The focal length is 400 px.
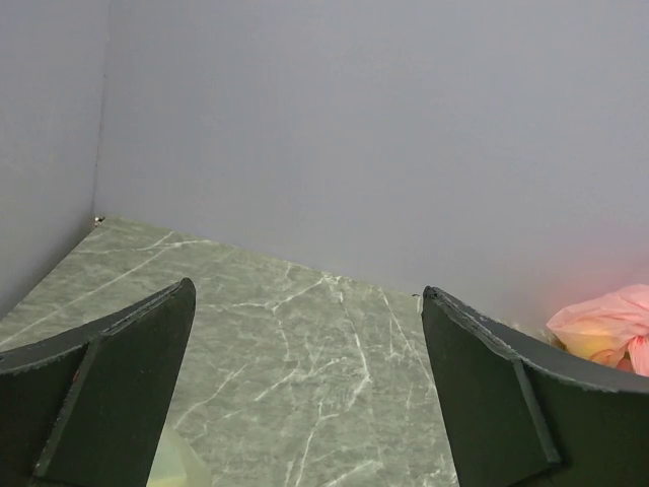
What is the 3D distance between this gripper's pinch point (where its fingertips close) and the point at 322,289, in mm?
593

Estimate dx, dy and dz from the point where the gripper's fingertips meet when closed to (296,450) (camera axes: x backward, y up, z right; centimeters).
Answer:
(-29.4, -21.3, -2.4)

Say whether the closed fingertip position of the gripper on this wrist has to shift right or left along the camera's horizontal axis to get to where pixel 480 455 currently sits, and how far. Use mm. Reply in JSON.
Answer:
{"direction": "right", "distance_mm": 44}

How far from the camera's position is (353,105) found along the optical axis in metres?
0.65

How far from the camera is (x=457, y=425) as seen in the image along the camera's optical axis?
0.361 feet

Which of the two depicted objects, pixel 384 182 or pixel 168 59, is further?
pixel 384 182

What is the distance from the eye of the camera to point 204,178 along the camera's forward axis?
27.57 inches

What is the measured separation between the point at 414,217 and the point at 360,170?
141 mm

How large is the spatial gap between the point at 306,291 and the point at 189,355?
25.9 cm

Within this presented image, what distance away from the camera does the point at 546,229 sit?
2.544ft

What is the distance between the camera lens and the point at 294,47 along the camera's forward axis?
604mm

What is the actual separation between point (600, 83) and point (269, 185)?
579 millimetres

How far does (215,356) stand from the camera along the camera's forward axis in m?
0.52

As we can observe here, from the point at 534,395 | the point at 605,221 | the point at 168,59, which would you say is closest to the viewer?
the point at 534,395

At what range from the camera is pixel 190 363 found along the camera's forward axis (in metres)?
0.50

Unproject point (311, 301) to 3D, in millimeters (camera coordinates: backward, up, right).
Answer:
(-693, -97, -19)

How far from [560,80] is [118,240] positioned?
77.4 cm

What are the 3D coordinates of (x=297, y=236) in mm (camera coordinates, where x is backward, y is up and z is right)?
(-764, 18, -49)

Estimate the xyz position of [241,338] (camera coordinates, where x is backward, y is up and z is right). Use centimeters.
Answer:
(-56.4, -13.1, -11.5)

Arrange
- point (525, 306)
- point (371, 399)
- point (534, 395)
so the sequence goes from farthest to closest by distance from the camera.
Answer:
point (525, 306) → point (371, 399) → point (534, 395)

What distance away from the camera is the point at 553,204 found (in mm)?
750

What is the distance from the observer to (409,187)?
2.368ft

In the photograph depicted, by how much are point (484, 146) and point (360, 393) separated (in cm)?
46.4

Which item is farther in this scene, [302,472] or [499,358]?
[302,472]

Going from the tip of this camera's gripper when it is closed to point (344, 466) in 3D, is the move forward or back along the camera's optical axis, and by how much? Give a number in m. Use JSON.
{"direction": "forward", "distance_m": 0.298}

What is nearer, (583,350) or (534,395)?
(534,395)

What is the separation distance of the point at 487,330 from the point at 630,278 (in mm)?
967
